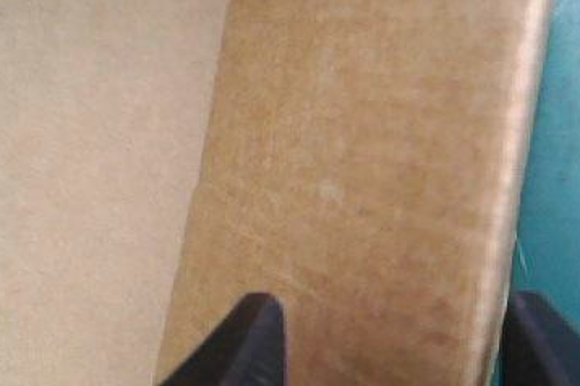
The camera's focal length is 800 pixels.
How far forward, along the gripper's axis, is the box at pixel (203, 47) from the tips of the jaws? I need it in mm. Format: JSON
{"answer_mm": 123}
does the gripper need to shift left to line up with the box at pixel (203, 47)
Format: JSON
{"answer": true}
